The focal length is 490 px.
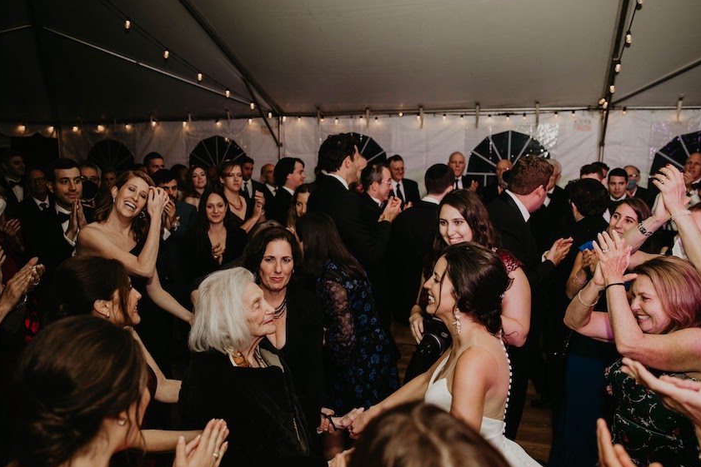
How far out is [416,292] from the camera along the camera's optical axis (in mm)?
4007

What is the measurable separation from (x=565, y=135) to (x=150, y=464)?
266 inches

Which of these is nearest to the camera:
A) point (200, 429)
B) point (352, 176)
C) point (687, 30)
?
point (200, 429)

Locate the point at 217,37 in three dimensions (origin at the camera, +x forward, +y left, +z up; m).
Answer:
(5.67, 1.53, 2.26)

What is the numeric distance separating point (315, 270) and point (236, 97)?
17.2ft

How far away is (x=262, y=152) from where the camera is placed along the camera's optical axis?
8047 millimetres

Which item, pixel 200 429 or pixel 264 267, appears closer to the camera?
pixel 200 429

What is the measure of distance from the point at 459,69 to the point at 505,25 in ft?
3.32

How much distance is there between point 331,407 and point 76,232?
1.97 metres

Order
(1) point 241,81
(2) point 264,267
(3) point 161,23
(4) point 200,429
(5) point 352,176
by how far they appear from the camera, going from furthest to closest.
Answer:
(1) point 241,81 → (3) point 161,23 → (5) point 352,176 → (2) point 264,267 → (4) point 200,429

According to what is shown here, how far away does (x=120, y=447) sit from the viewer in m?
1.14

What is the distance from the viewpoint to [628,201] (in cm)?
285

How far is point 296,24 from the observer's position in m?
5.28

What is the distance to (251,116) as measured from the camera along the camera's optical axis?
8004 mm

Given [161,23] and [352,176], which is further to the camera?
[161,23]

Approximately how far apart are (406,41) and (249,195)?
2818 millimetres

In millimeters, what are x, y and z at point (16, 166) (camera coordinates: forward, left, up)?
(5282, 3596, 715)

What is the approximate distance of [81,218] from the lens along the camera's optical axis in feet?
10.2

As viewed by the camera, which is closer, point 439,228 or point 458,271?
point 458,271

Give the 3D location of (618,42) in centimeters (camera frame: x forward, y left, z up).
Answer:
(502, -276, 197)

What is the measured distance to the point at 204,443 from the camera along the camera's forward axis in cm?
127

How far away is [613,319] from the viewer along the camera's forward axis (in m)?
1.73

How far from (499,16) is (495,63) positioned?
942 millimetres
